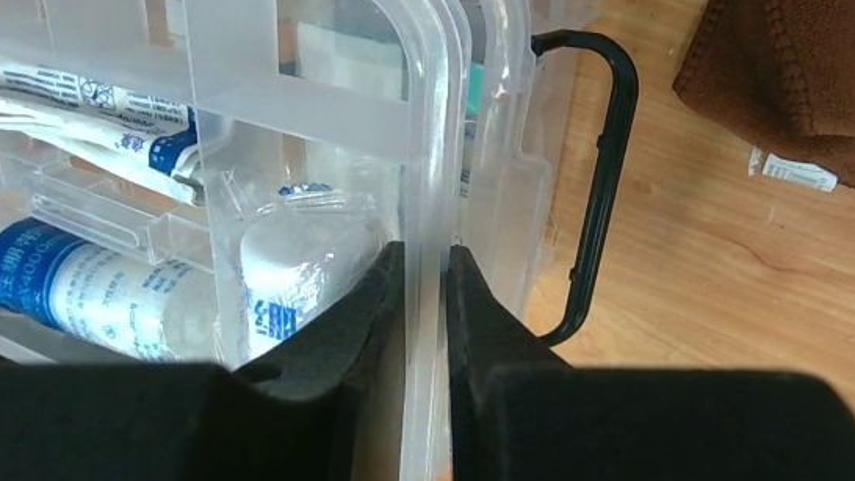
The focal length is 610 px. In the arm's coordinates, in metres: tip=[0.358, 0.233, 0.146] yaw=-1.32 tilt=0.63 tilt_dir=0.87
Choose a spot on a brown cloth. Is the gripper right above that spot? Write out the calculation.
Brown cloth: pixel (824, 57)
Where the gripper would land: (550, 134)
Error right in the image ≈ 0.088 m
Error up in the image ≈ 0.041 m
Image right, in the arm's axes = (cos(yaw), sin(yaw)) = (cos(-1.32), sin(-1.32)) = (0.248, -0.969)
Image up, in the arm's axes = (-sin(yaw), cos(yaw)) = (0.969, 0.248)
Move = error right × image right + error up × image up = 0.088 × (0.248, -0.969) + 0.041 × (0.969, 0.248) = (0.062, -0.075) m
New position = tip + move = (0.358, 0.233) + (0.062, -0.075) = (0.420, 0.158) m
Length of the move = √(0.062² + (-0.075)²) = 0.097 m
Lined up (within 0.02 m)? 0.097 ≥ 0.02, so no
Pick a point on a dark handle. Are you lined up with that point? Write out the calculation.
Dark handle: pixel (622, 105)
Where the gripper would land: (550, 134)
Error right in the image ≈ 0.035 m
Error up in the image ≈ 0.028 m
Image right, in the arm's axes = (cos(yaw), sin(yaw)) = (cos(-1.32), sin(-1.32)) = (0.248, -0.969)
Image up, in the arm's axes = (-sin(yaw), cos(yaw)) = (0.969, 0.248)
Move = error right × image right + error up × image up = 0.035 × (0.248, -0.969) + 0.028 × (0.969, 0.248) = (0.036, -0.027) m
New position = tip + move = (0.358, 0.233) + (0.036, -0.027) = (0.394, 0.206) m
Length of the move = √(0.036² + (-0.027)²) = 0.045 m
Lined up (within 0.02 m)? 0.045 ≥ 0.02, so no
